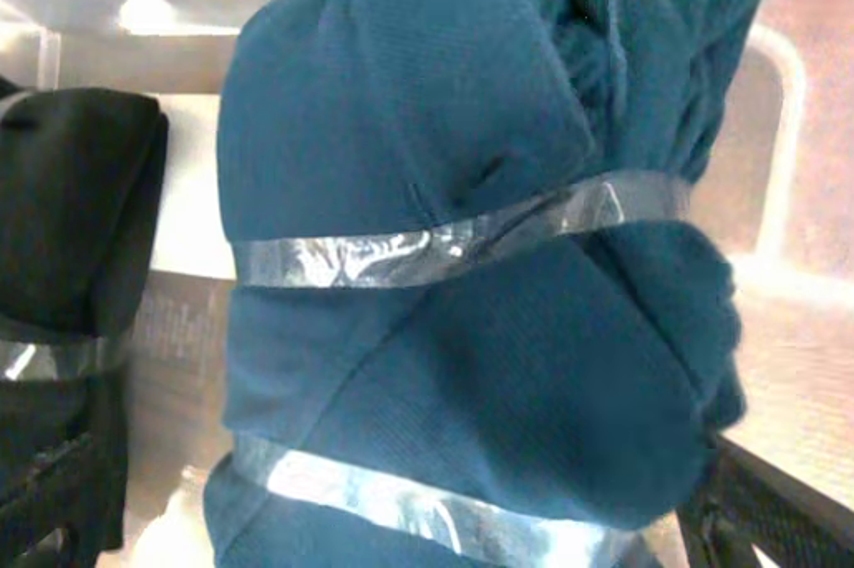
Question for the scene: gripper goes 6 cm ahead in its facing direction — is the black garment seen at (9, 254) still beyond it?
yep
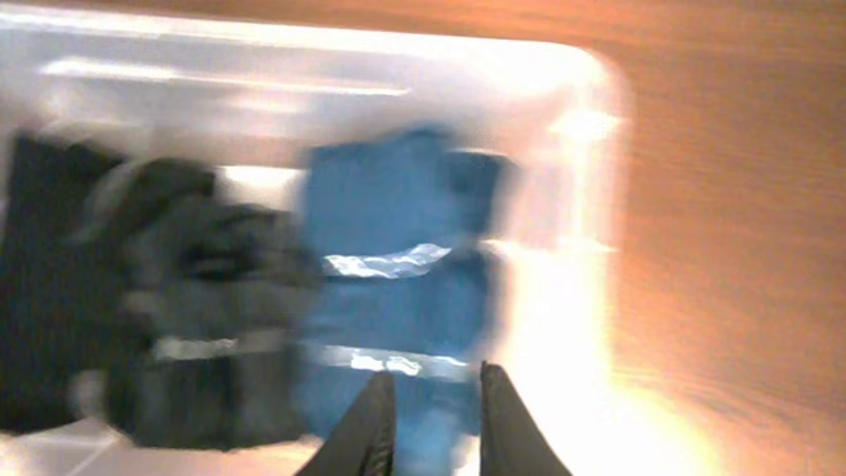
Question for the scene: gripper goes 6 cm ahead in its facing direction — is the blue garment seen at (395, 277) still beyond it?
yep
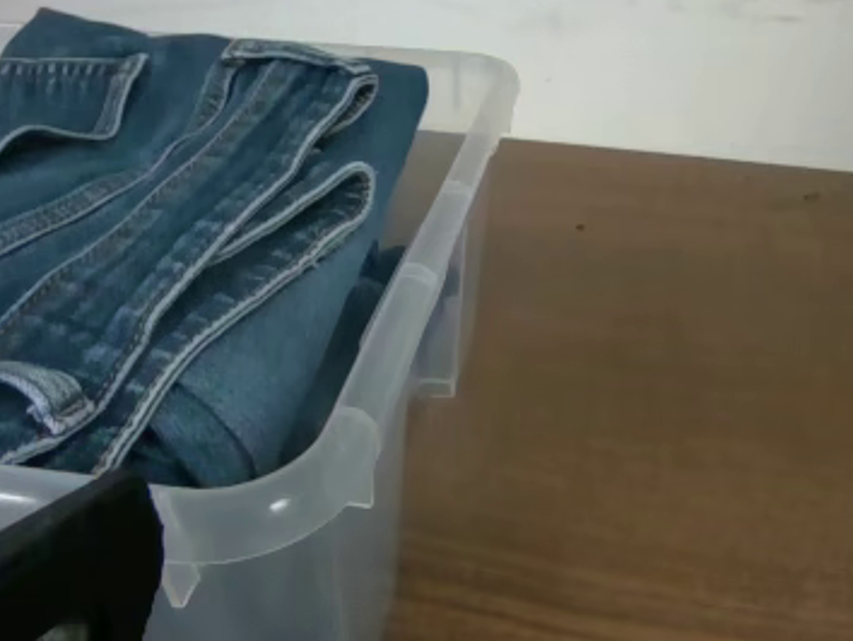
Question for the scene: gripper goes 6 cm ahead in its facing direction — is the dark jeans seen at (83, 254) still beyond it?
yep
